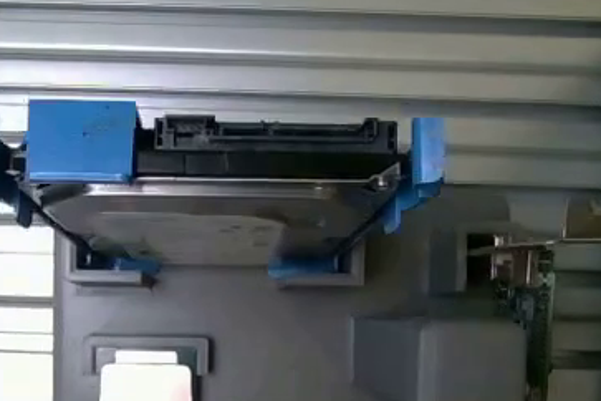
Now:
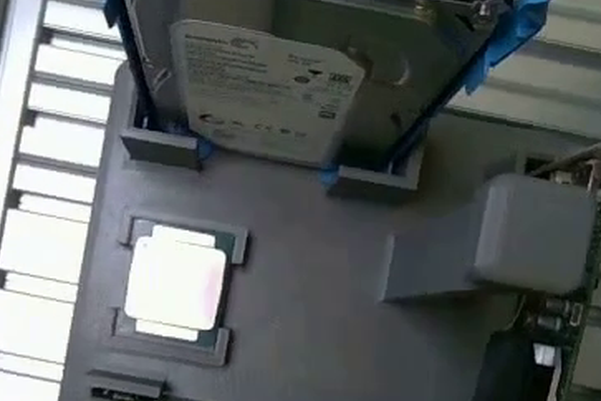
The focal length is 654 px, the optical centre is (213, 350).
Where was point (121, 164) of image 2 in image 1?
[75, 293]
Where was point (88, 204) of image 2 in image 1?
[50, 334]
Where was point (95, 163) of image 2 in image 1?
[49, 293]
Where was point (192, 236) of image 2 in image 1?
[155, 355]
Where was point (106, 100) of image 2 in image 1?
[50, 230]
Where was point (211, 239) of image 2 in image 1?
[173, 356]
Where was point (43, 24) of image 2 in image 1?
out of view
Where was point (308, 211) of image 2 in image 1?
[264, 308]
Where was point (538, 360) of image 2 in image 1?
out of view
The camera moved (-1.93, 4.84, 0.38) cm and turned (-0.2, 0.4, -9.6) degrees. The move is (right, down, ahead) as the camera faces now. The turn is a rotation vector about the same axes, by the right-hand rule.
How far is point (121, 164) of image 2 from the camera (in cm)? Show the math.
Match in image 1: (75, 293)
Lens distortion: small
Without the rotation = (75, 293) rotated by (0.2, -0.4, 9.6) degrees = (82, 268)
Disparity in y = 268 - 164 = 104 px
Pixels from centre = 268 - 350 = -82 px
Depth = (focal length * move down - pixels from centre * move ahead) / disparity = (654 * 4.84 - (-82) * 0.38) / 104 = (3165.36 - (-31.16)) / 104 = 3196.52 / 104 = 30.7 cm
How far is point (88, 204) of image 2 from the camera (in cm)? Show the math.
Match in image 1: (50, 334)
Lens distortion: small
Without the rotation = (50, 334) rotated by (0.2, -0.4, 9.6) degrees = (50, 304)
Disparity in y = 304 - 204 = 100 px
Pixels from centre = 304 - 350 = -46 px
Depth = (focal length * move down - pixels from centre * move ahead) / disparity = (654 * 4.84 - (-46) * 0.38) / 100 = (3165.36 - (-17.48)) / 100 = 3182.84 / 100 = 31.8 cm
